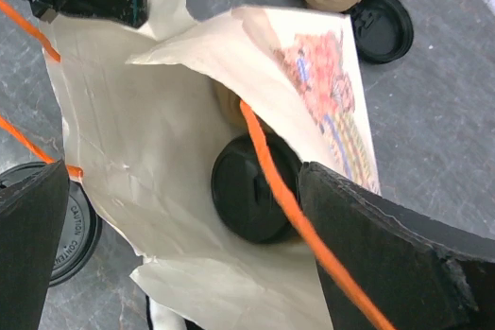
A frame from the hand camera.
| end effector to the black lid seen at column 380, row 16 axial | 337 millimeters |
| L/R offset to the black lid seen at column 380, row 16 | 238 millimeters right |
